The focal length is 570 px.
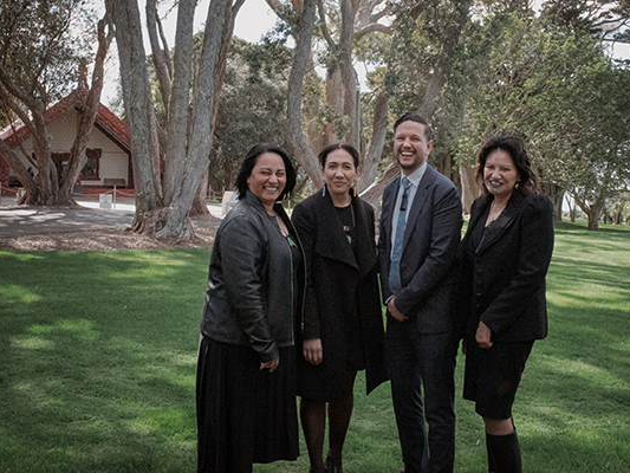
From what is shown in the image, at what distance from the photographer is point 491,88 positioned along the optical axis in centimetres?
2675

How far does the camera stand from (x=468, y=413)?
181 inches

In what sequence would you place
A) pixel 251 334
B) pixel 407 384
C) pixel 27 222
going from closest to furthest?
pixel 251 334
pixel 407 384
pixel 27 222

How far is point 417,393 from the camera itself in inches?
133

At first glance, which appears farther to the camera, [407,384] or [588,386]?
[588,386]

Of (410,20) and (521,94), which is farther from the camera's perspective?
(521,94)

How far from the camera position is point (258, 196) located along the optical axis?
3101mm

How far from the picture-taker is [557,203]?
35.9 meters

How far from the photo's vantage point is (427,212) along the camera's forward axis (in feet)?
10.7

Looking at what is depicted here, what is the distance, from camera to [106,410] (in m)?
4.28

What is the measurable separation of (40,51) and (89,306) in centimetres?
1887

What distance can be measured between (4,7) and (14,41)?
164 cm

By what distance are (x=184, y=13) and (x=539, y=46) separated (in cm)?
1776

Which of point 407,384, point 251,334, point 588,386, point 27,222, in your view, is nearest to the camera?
point 251,334

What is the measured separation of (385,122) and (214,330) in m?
17.3

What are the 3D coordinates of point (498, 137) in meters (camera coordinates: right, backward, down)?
(1.03, -3.20, -0.56)

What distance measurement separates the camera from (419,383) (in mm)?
3405

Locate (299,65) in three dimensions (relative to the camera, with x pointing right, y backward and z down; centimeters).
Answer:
(-44, -1609, -484)

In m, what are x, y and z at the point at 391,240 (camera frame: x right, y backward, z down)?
(0.46, -3.39, 0.02)

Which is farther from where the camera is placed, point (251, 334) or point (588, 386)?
point (588, 386)

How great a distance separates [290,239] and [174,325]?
4.06 meters

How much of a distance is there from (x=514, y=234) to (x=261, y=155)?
1.43m

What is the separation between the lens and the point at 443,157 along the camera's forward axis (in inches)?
1608
